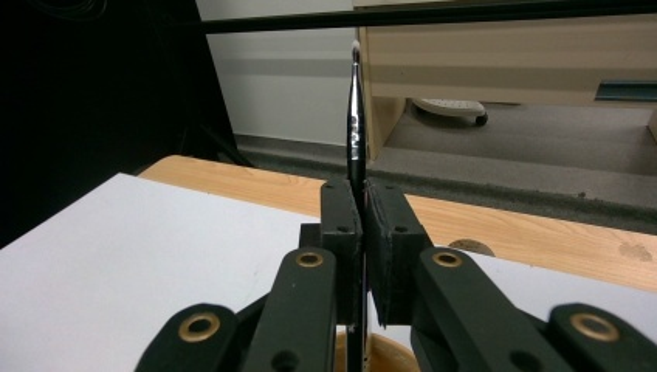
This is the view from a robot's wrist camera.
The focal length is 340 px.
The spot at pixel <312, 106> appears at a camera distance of 1544 mm.
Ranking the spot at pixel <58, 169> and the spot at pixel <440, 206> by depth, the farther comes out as the spot at pixel <58, 169>.
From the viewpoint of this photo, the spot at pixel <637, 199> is 1204 mm away.
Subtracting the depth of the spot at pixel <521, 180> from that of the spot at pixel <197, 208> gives -915 mm.
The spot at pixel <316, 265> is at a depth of 69 mm.
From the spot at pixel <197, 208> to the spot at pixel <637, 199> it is 1494 mm.
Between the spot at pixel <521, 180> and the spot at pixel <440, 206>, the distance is 1151 mm.
